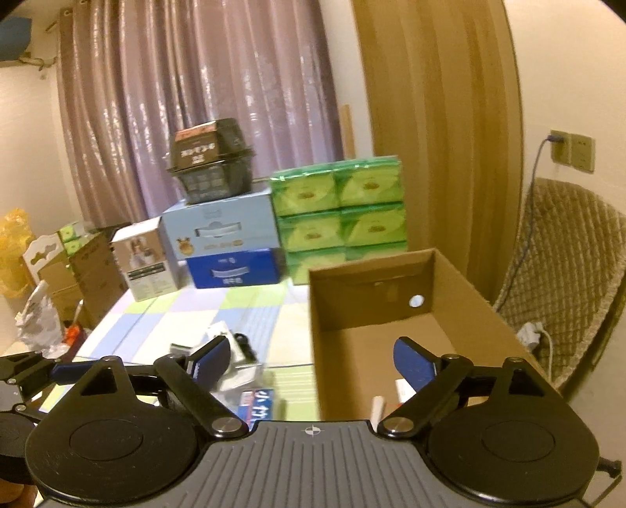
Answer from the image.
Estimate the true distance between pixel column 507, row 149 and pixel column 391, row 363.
It's about 75.2 cm.
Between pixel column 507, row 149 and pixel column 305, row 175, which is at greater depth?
The more distant is pixel column 507, row 149.
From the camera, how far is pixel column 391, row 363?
42.4 cm, roughly.
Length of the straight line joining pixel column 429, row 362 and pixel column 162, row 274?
73.1 cm
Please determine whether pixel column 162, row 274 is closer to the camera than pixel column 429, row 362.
no
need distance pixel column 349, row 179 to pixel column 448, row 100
I'd say 42.8 cm.
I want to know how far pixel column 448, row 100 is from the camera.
Around 64.2 cm.
